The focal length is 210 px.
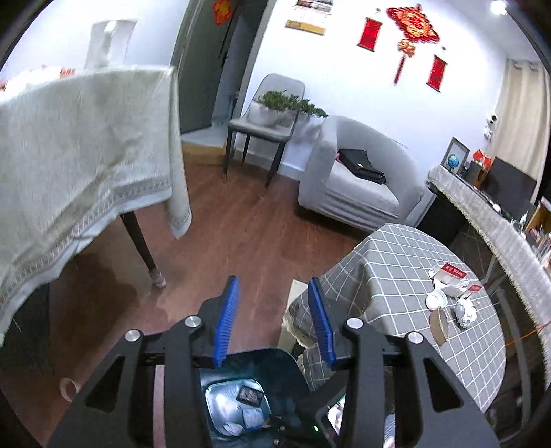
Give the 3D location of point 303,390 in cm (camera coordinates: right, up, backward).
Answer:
(6.2, -33.4, -34.1)

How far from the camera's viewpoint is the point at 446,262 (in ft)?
1.323

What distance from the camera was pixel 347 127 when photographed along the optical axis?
133.0 cm

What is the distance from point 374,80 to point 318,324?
69.60 inches

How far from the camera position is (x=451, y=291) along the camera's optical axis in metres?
0.279

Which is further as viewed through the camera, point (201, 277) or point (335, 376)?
point (201, 277)

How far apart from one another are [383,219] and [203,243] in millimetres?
1014

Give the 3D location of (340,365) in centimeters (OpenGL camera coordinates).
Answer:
(2.4, -5.0, -6.3)

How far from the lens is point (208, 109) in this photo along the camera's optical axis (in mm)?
2336

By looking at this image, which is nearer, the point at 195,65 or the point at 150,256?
the point at 150,256

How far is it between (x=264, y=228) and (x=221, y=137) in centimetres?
157.3

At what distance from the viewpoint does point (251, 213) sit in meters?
1.233

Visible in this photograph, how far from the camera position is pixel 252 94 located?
1.469 m

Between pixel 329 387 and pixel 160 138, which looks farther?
pixel 160 138

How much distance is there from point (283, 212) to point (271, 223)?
6.12 inches

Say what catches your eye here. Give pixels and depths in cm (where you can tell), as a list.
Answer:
- dark leg (141,248): 56.8 cm
- grey sofa (351,186): 108.9 cm
- white cloth (86,155)
- bin (276,362): 42.7 cm
- chair (261,130): 119.9 cm
- cardboard roll (439,324): 21.3 cm

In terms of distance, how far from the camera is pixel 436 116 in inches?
45.76

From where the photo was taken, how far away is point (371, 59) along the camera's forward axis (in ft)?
3.559
